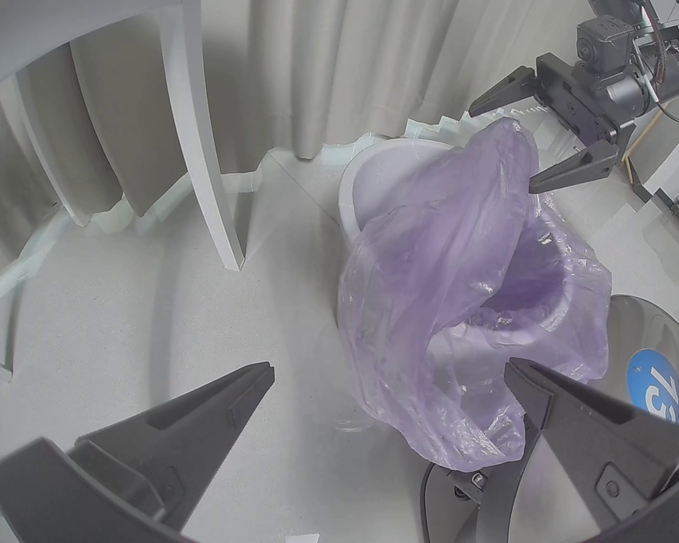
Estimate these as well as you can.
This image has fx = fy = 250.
Q: Are the camera and the point at x=327, y=308 separated by more than 30 in?
A: No.
Q: Is the point at x=252, y=283 out past 30 in from the camera?
A: No.
Q: What's the camera's distance to the point at x=176, y=161?
A: 17.5 in, roughly.
Q: which one is more distant the point at x=312, y=28 or the point at x=515, y=62
A: The point at x=515, y=62 is the farther one.
Q: Let me know the depth of the point at x=254, y=61.
A: It's about 13.2 in away.
Q: What's the distance from my viewpoint to the point at x=363, y=431?
A: Looks like 11.5 in.
